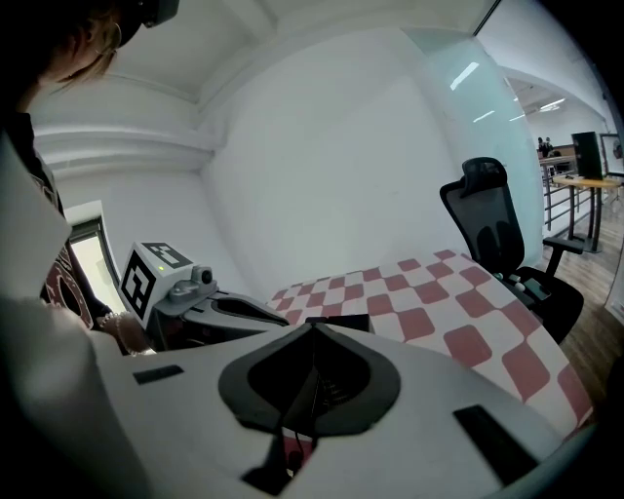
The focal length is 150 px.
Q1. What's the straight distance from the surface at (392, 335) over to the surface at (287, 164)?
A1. About 1.196 metres.

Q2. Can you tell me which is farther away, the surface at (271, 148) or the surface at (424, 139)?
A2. The surface at (271, 148).

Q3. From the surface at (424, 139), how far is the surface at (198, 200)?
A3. About 2.033 metres.

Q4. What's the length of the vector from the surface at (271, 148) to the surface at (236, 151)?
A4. About 0.384 metres.

